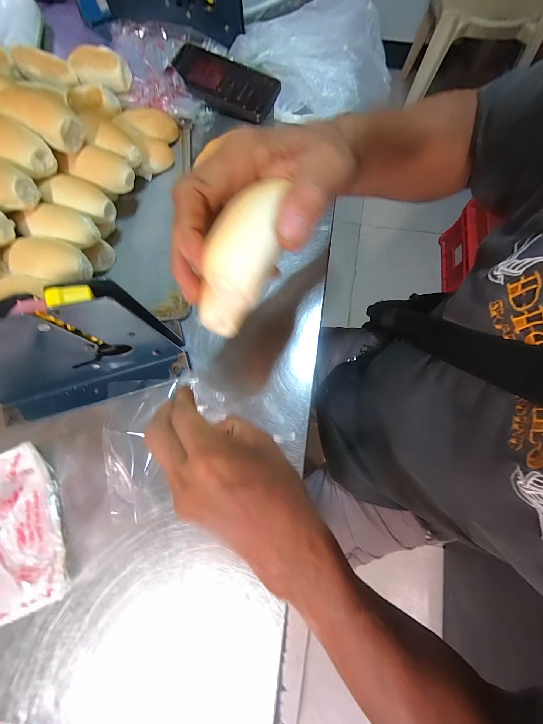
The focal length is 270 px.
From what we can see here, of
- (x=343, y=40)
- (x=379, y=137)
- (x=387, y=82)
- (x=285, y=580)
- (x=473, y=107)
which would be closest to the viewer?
(x=285, y=580)

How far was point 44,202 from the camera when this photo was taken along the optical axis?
303mm

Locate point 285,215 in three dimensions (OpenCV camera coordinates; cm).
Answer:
(0.7, -7.5, 13.9)

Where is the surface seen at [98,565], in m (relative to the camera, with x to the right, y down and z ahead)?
(-0.175, 0.206, 0.275)

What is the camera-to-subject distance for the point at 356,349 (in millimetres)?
506

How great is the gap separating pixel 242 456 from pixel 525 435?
7.44 inches

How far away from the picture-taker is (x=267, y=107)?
1.269ft

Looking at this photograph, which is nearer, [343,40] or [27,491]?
[27,491]

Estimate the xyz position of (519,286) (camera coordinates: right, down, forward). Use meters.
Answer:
(0.168, -0.051, 0.184)

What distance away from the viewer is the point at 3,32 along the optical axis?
416mm

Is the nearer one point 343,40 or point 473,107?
point 473,107

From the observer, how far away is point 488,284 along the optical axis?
8.09 inches

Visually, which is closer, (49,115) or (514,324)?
(514,324)

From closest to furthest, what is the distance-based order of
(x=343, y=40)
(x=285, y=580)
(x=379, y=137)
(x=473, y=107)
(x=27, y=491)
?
(x=285, y=580) → (x=379, y=137) → (x=473, y=107) → (x=27, y=491) → (x=343, y=40)

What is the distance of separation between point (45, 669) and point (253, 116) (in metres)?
0.681

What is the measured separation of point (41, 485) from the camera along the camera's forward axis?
0.940 ft

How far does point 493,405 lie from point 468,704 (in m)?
0.191

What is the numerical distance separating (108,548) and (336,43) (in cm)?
70.9

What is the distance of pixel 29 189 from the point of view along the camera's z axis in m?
0.282

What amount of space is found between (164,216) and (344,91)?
315 millimetres

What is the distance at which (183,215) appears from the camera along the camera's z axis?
0.482 ft

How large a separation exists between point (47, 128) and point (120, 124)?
10.6cm

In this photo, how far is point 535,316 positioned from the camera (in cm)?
17.4
